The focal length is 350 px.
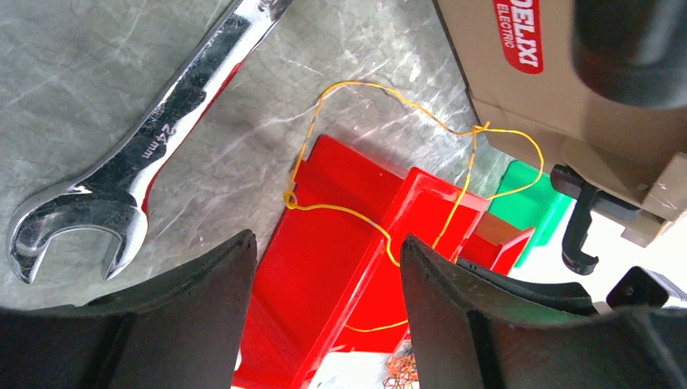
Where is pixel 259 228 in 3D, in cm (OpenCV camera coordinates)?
(-5.2, 2.0, 22.1)

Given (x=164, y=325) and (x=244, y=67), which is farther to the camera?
(x=244, y=67)

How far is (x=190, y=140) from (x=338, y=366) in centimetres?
35.9

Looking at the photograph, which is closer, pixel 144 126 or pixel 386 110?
pixel 144 126

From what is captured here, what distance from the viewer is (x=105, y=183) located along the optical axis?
14.0cm

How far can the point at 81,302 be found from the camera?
0.165 meters

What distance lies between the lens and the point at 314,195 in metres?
0.208

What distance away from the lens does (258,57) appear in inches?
6.55

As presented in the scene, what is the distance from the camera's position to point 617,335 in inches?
1.42

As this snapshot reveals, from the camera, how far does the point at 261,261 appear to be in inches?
9.24

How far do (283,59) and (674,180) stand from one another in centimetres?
20.8

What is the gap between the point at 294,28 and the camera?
0.171 m

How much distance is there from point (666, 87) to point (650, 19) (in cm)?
1.4

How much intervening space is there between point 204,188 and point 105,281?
0.064m

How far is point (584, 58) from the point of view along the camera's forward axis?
0.206 ft

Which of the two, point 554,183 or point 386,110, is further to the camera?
point 554,183

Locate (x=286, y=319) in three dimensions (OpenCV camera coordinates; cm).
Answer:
(-3.3, 7.2, 20.4)

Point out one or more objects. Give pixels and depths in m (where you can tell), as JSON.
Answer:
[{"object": "red bin", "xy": [324, 275], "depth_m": 0.193}, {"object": "steel wrench", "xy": [138, 154], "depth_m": 0.144}, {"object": "thin yellow cable", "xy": [356, 83]}]
